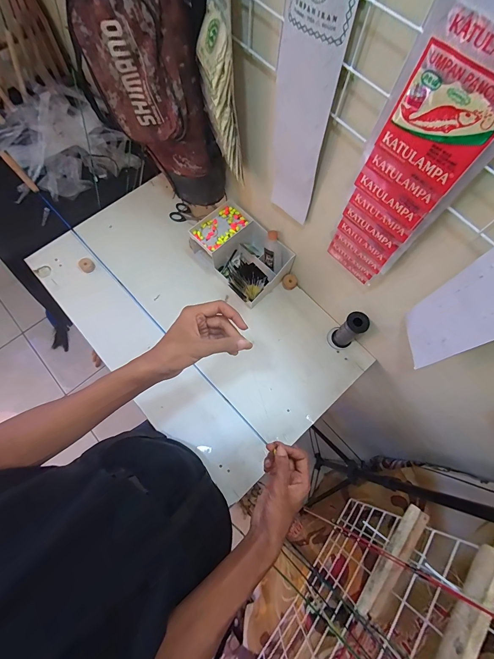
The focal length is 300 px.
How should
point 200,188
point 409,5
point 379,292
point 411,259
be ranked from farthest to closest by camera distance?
point 200,188, point 379,292, point 411,259, point 409,5

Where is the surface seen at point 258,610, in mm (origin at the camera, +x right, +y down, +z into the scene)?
(34, 849, 909)

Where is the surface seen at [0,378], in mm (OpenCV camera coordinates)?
(-1165, 233, 1425)

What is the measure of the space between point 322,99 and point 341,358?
1.729ft

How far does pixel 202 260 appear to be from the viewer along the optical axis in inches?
32.03

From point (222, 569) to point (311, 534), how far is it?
2.432 ft

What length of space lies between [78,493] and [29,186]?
907 millimetres

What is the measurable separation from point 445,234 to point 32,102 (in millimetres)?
1137

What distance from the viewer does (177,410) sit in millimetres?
695

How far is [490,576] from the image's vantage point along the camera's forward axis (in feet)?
1.123

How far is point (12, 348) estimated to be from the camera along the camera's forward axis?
143.3cm

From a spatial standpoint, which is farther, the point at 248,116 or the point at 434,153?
the point at 248,116

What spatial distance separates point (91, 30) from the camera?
44.9 centimetres

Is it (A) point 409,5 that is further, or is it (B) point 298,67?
(B) point 298,67

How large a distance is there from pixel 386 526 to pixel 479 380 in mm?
373

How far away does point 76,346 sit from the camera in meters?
1.403

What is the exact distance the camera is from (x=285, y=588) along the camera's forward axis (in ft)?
2.772

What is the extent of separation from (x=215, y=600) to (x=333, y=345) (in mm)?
541

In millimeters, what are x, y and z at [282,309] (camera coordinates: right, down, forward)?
(90, -50, 771)

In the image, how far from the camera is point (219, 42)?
16.74 inches

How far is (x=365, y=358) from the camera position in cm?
73.4

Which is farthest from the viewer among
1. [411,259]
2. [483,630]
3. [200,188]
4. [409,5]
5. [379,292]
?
[200,188]
